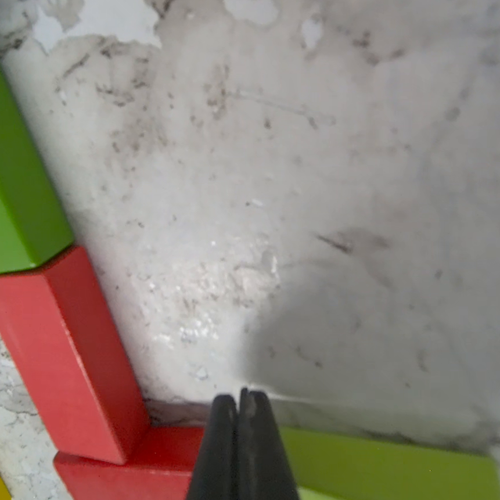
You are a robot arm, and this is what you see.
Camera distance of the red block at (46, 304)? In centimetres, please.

10.0 centimeters.

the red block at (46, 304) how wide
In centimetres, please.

3.2 centimeters.

